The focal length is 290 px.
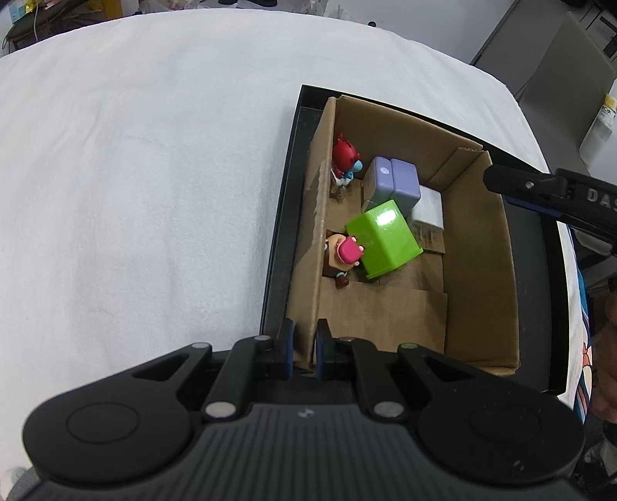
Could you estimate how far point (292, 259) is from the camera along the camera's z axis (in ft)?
0.80

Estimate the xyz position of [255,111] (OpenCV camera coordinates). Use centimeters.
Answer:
(-5.8, -17.0, 30.6)

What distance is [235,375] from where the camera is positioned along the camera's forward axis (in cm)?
7.6

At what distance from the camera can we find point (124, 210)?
0.24 meters

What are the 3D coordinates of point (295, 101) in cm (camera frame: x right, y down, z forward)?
(-1.1, -19.2, 32.2)

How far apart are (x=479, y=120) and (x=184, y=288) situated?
513 mm

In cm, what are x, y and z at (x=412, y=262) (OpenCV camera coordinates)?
(9.9, 0.5, 25.6)

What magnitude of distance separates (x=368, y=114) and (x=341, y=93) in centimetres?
11.3

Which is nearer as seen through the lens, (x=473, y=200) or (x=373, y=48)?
(x=473, y=200)

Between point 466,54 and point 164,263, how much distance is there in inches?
69.84

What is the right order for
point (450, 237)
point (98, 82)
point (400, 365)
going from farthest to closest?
point (98, 82)
point (450, 237)
point (400, 365)

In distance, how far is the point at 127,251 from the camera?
0.23 meters

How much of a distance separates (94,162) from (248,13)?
0.41 metres

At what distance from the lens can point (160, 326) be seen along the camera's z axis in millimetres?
214

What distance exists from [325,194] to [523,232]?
1.101 ft

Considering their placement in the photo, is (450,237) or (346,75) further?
(346,75)

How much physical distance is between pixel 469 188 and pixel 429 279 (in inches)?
3.71

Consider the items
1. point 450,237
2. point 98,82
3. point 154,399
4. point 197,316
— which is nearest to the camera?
point 154,399

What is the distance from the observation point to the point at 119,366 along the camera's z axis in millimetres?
194

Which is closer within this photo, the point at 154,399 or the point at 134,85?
the point at 154,399

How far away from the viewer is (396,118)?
208 mm

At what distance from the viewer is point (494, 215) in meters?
0.20

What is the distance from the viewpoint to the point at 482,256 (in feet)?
0.68
